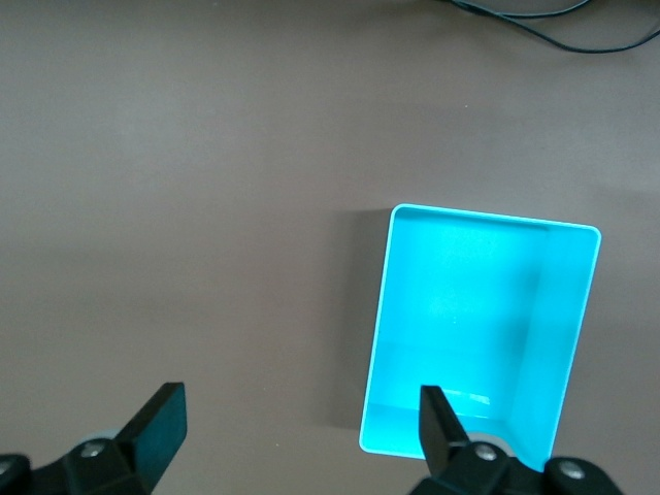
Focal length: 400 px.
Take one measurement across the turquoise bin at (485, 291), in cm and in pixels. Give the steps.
Real size ≈ 25.1 cm
Edges: (376, 324), (573, 352)
Size in the image = sqrt((573 - 376)^2 + (352 - 324)^2) = 199 px
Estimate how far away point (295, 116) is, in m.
0.545
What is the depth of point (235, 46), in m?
0.535
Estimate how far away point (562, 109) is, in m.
0.525
